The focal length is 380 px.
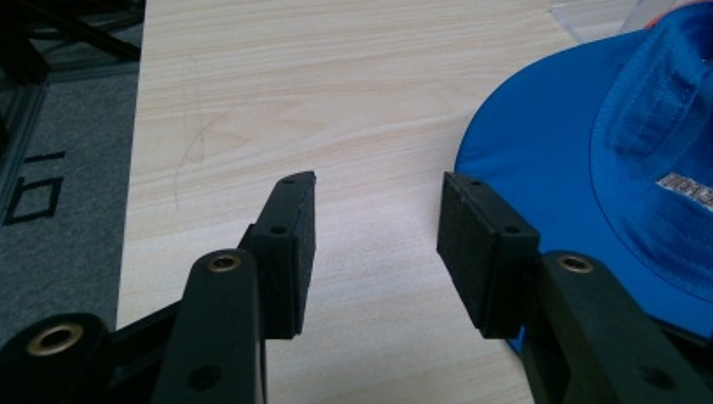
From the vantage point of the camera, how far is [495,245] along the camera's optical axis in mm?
80

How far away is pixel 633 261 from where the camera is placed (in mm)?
159

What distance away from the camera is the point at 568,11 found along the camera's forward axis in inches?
10.78

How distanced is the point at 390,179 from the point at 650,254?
0.117m

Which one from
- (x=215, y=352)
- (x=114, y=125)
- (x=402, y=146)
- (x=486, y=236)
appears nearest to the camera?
(x=215, y=352)

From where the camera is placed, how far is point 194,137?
207 mm

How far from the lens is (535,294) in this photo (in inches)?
3.03

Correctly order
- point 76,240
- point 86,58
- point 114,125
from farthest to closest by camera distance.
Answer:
point 86,58 → point 114,125 → point 76,240

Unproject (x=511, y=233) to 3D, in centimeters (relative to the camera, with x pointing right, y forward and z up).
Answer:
(3.2, 7.9, -0.7)

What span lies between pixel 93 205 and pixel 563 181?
111.6 centimetres

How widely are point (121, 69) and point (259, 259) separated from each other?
1467 millimetres

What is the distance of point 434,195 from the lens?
0.188 meters

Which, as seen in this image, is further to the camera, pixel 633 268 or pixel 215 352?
pixel 633 268

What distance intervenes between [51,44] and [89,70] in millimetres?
214

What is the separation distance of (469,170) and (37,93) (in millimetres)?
1514

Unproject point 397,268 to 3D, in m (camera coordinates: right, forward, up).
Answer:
(0.018, 0.167, -0.029)

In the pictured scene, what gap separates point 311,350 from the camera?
14.8cm

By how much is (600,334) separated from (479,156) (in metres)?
0.115

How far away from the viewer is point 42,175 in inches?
40.41

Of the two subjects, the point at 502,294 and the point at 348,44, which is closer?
the point at 502,294

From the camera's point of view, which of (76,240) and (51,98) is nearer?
(76,240)

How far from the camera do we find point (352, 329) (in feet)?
0.499

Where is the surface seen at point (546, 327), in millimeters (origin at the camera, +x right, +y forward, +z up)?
(37, 74, -25)
